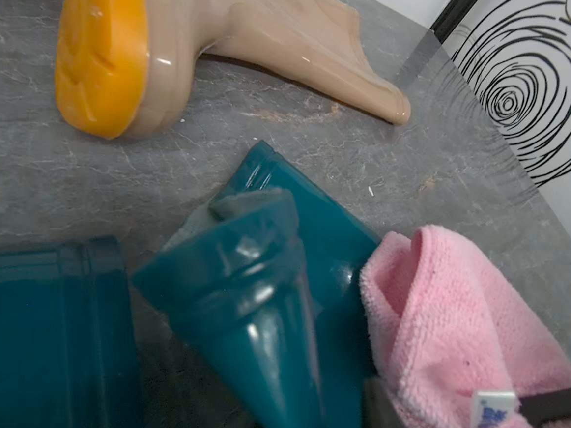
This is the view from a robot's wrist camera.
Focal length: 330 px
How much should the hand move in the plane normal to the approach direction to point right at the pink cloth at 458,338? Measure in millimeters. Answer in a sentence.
The alignment correction needed for the pink cloth at 458,338 in the gripper frame is 55 mm right and 24 mm down.
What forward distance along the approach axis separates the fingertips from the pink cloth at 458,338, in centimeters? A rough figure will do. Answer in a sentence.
Projected onto the approach axis, the distance from the fingertips to the pink cloth at 458,338 comes to 4 cm.
